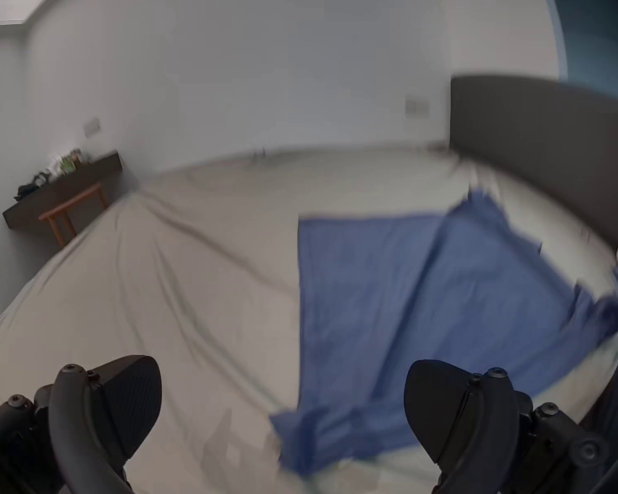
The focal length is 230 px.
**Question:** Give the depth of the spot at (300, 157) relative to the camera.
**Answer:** About 115.2 cm from the camera.

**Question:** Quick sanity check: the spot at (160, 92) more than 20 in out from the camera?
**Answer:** yes

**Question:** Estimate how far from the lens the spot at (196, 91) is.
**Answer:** Roughly 106.7 cm from the viewpoint.

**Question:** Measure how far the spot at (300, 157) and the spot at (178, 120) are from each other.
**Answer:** Just about 80.9 cm.

